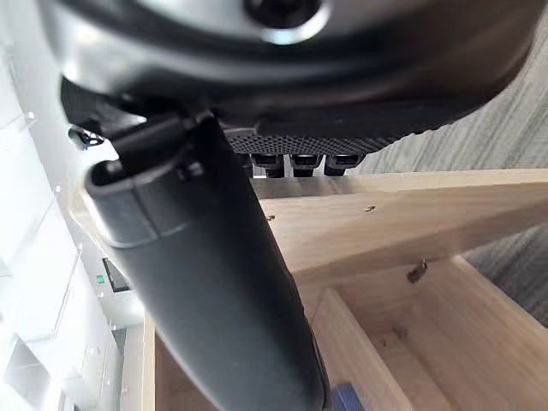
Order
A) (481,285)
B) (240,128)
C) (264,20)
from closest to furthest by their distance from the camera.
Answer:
(264,20)
(240,128)
(481,285)

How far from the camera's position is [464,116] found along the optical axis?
6.7 cm

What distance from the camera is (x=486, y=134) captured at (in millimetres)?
559

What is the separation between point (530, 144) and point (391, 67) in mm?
799

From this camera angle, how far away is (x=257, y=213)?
0.215 ft

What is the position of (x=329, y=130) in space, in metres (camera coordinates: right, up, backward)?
(0.012, 0.018, -0.061)

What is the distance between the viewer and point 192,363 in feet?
0.21

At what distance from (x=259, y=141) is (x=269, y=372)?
0.06 metres

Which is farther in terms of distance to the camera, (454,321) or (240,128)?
(454,321)

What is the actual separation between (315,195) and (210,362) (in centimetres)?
9.3

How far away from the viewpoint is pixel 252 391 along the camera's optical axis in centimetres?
6.4

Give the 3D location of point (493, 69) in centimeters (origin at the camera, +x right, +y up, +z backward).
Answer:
(4.3, 2.8, -5.1)

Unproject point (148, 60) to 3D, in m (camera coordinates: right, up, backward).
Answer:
(-0.022, 0.025, -0.043)

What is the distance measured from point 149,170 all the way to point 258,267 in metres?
0.03

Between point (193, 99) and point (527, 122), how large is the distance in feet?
2.63

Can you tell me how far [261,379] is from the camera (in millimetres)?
65

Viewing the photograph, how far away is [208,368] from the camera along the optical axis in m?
0.06

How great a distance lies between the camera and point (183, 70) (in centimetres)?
4.5

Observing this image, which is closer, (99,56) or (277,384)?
(99,56)

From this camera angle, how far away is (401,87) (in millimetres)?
50

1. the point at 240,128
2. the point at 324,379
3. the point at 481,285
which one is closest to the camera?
the point at 240,128

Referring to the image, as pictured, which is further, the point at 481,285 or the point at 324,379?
the point at 481,285

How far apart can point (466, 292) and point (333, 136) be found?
0.62m
